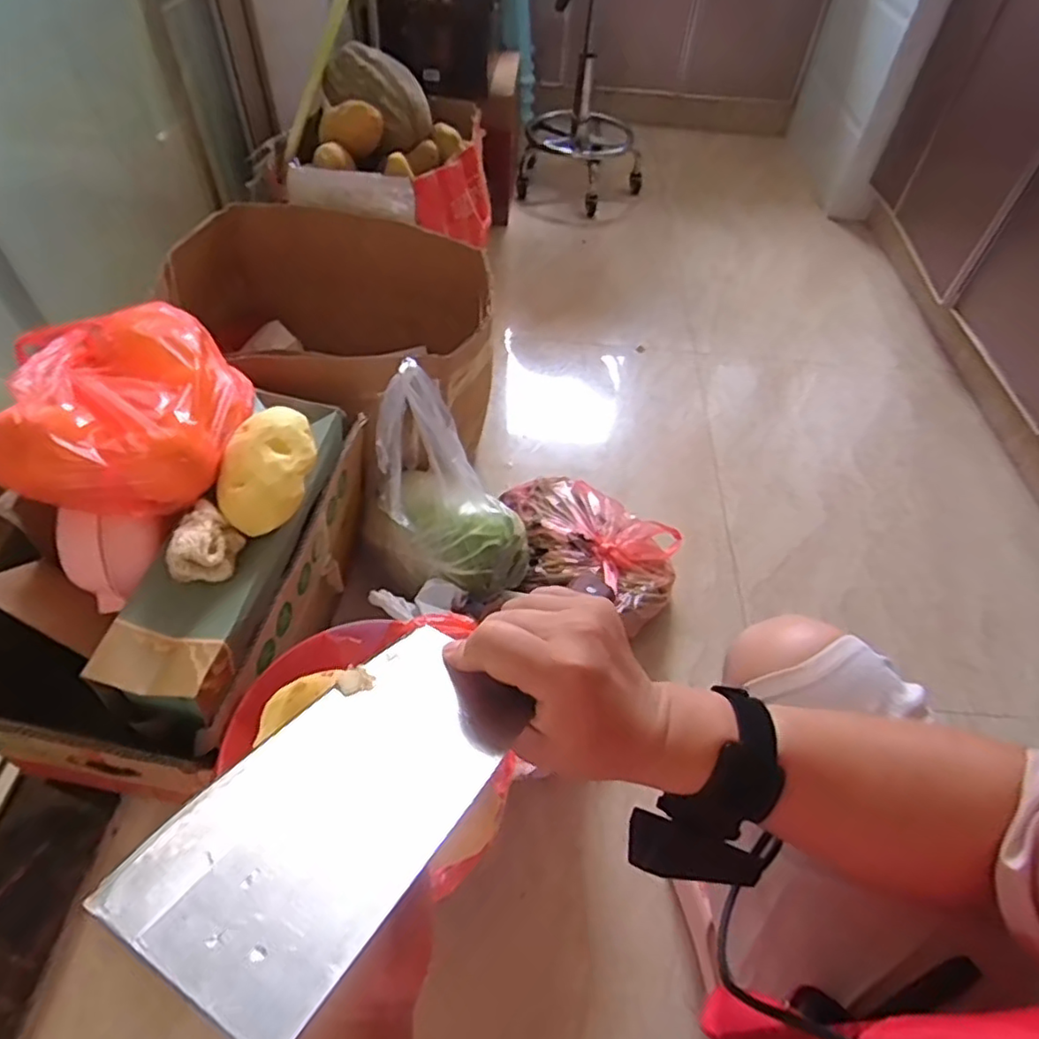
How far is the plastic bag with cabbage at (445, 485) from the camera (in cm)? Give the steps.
Edges: (390, 380), (517, 586)
True size ≈ 30.9 cm
Size in pixels = sqrt((517 - 390)^2 + (586 - 380)^2) = 242 px
Focal length ≈ 630 px
Depth = focal length * true size / size in pixels = 630 * 30.9 / 242 = 80.4 cm
